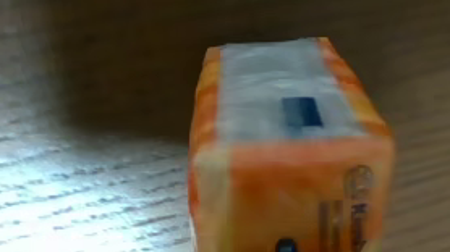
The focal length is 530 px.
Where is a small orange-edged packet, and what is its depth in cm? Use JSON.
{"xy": [290, 167], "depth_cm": 6.2}
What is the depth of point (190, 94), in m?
0.118
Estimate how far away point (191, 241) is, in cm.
12.8
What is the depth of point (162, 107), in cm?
11.8
